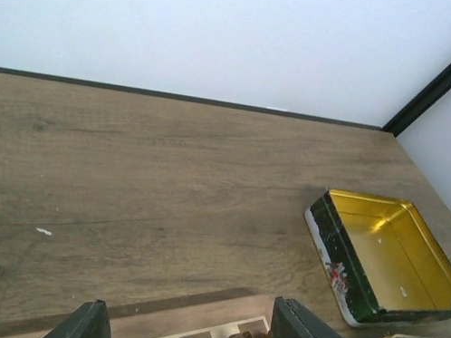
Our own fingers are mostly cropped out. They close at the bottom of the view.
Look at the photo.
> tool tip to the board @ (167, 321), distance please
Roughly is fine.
23 centimeters
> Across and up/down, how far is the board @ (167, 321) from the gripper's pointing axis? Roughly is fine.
left 2 centimeters and down 16 centimeters
